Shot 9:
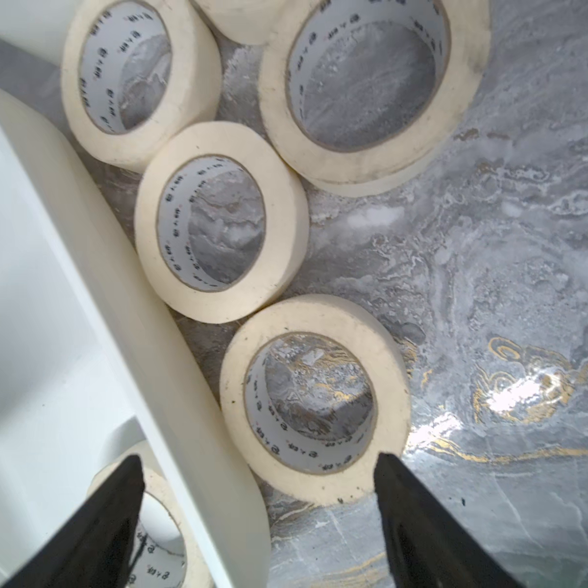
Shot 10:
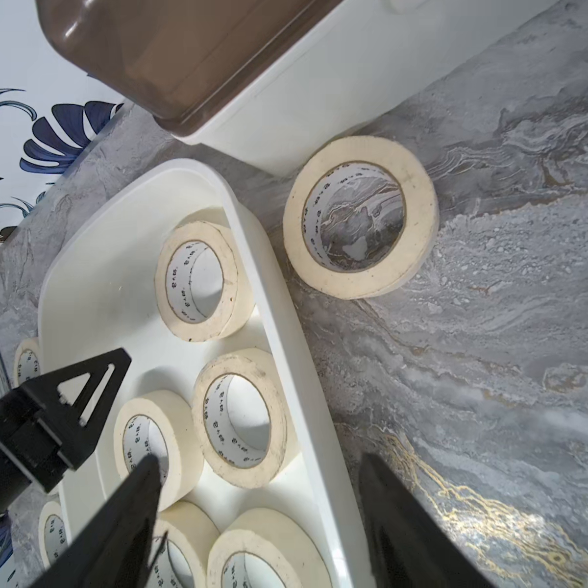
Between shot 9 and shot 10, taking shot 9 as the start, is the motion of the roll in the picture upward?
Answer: yes
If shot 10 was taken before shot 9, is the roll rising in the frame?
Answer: no
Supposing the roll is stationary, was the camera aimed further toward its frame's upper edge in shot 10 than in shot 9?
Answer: no
